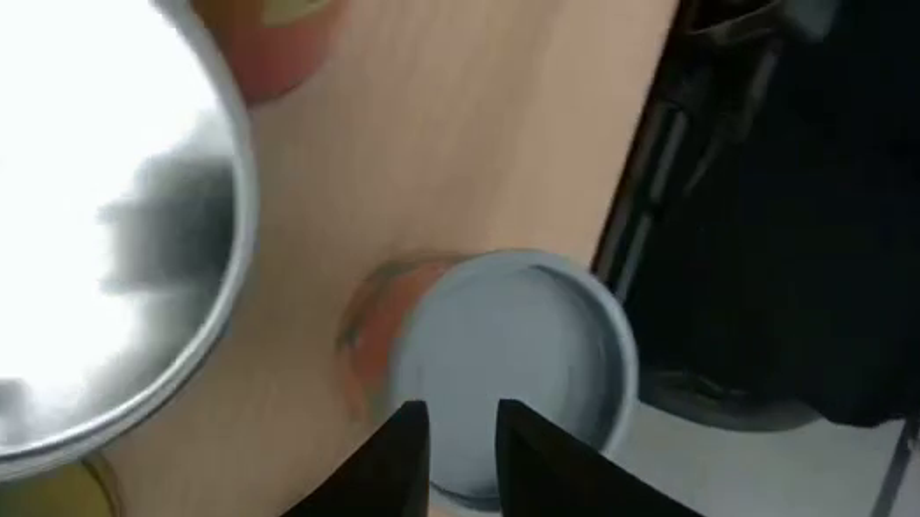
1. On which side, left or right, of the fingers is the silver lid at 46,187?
left
